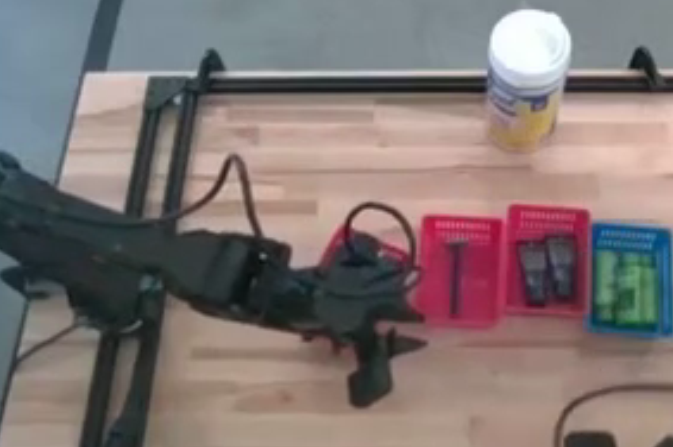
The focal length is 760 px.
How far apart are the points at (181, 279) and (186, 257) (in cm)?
2.0
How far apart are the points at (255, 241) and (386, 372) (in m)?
0.18
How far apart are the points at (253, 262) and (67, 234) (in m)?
0.16
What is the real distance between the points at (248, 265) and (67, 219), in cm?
16.1
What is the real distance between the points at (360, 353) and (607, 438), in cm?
31.1
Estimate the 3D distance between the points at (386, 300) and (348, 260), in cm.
12.0
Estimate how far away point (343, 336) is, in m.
0.79
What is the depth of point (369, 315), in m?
0.76
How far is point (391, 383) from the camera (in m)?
0.76
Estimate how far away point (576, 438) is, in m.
0.86
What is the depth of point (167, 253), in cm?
69.1
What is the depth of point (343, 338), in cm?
78.8
